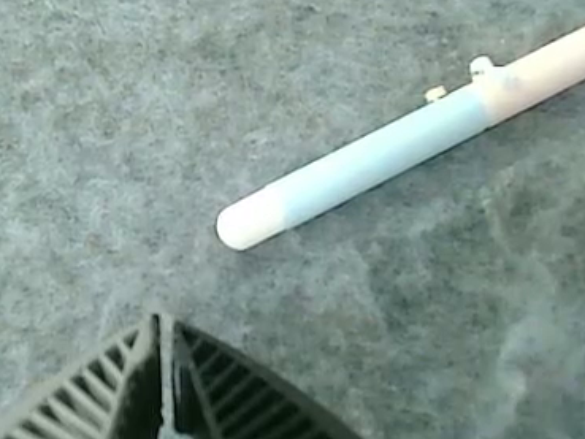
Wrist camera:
Which is nearest the camera out of the spot at <225, 400> and the spot at <466, 286>? Answer: the spot at <225, 400>
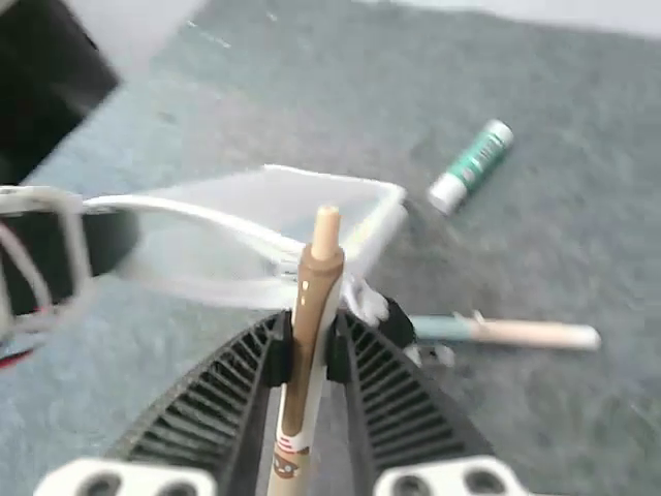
Which is nearest the camera out of the spot at <56, 445> and the spot at <87, 133>? Answer: the spot at <56, 445>
